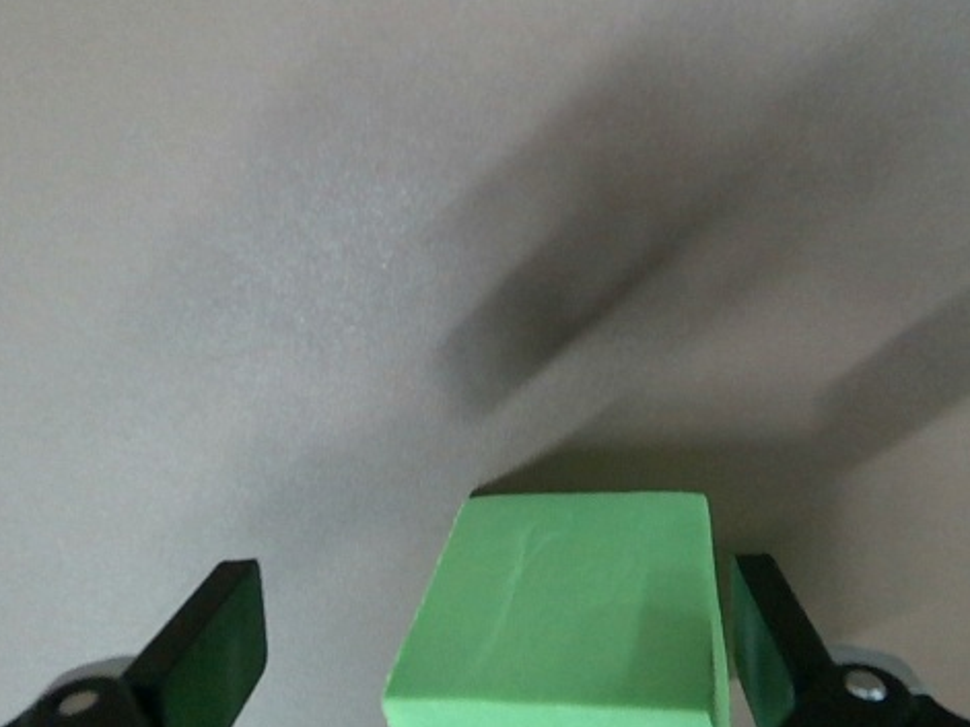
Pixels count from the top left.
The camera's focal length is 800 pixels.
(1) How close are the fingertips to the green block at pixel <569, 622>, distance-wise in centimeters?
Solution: Around 1.9 cm
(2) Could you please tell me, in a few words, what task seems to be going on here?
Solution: Grasping a block
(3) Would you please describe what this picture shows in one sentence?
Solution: A green block sits on a plain grey surface between two black gripper fingers with green inner pads, with dark shadows falling across the surface.
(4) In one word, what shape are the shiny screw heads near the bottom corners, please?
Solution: Round
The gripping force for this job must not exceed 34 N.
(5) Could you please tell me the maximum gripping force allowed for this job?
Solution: 34 N
